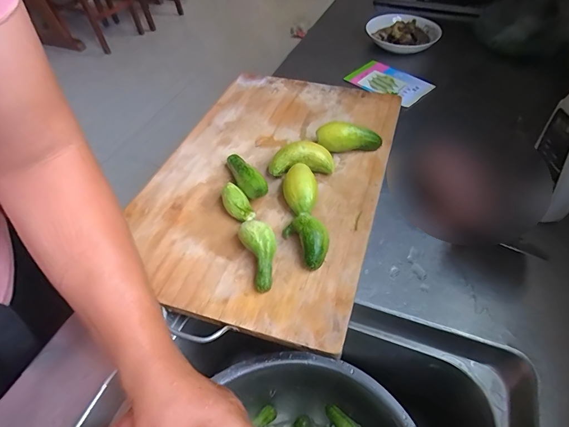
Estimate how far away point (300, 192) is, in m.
0.45
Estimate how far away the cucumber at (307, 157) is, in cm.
50.9
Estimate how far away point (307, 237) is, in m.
0.40
